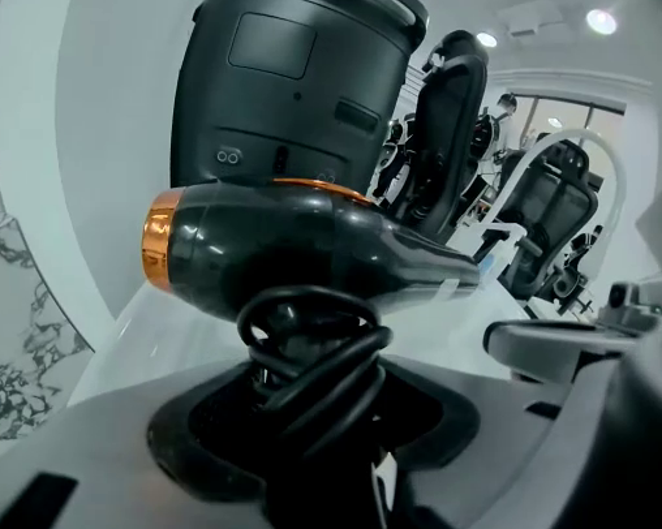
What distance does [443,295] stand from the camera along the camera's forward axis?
0.141 meters

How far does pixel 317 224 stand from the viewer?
3.41 inches

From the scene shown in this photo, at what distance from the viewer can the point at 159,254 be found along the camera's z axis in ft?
0.248

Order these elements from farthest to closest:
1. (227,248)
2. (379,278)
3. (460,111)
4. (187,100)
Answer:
(460,111)
(187,100)
(379,278)
(227,248)

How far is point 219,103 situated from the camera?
293 mm

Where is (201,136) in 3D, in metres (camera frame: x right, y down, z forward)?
(-0.275, -0.277, 0.322)

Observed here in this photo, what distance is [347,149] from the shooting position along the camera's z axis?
0.436 meters

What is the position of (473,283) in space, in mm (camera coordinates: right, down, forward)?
(131, 18, 162)

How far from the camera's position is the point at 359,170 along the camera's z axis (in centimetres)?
48.9

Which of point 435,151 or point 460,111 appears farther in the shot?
point 435,151

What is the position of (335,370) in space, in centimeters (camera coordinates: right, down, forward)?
(0.2, 4.3, 7.5)

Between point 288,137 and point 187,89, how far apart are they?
250 mm

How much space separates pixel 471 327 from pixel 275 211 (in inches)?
14.82

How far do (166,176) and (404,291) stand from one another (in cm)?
44.3

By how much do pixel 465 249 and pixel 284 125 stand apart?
1.475 ft

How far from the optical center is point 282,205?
87 millimetres

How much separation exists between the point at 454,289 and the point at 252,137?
0.448 metres

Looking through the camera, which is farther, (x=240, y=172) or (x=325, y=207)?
(x=240, y=172)

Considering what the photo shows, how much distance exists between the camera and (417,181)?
0.654 meters

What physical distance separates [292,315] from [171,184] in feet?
1.651

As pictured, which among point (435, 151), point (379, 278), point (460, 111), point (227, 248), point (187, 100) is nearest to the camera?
point (227, 248)

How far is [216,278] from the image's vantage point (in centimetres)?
8.0

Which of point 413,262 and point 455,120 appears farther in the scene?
point 455,120
